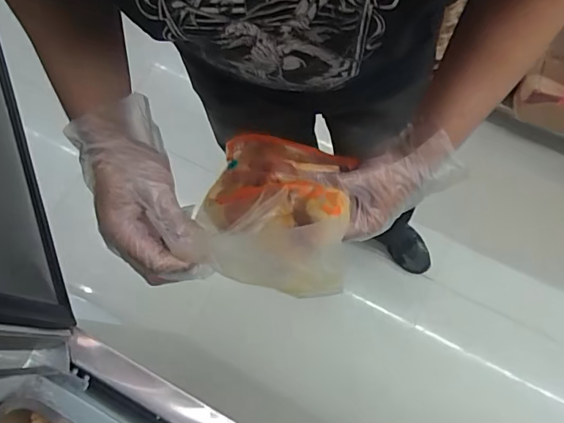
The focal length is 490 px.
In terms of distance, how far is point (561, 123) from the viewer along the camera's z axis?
1.392 metres

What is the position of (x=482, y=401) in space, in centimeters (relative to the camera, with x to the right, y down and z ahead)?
(77.3, 73.4, 188.0)

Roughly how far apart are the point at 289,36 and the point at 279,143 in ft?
0.453

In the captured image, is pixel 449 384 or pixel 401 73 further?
pixel 449 384

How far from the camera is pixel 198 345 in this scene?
1.556 metres

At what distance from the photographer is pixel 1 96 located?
0.649 metres

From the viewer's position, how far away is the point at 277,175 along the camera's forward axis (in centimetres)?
52.1

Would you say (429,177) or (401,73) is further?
(401,73)

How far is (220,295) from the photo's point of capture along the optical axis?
1742 millimetres

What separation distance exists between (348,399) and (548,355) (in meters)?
0.750

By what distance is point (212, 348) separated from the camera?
1.593 meters

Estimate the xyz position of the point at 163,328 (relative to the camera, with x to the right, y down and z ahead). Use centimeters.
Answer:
(-35.9, 35.4, 147.6)

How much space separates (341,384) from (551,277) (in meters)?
0.903

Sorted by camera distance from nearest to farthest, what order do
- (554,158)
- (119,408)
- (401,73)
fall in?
(119,408) < (401,73) < (554,158)

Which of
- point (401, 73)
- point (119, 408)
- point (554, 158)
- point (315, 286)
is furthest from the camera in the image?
point (554, 158)

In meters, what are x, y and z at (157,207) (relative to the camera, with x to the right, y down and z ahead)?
(-0.105, -0.003, 0.412)

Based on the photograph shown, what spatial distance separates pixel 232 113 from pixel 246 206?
1.022 ft

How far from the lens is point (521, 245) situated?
1.890 meters

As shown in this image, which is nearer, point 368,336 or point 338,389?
point 338,389

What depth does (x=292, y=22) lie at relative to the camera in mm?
423

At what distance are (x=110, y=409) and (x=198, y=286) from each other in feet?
3.558

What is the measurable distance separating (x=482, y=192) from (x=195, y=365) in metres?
1.202

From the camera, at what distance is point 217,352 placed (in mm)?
1603
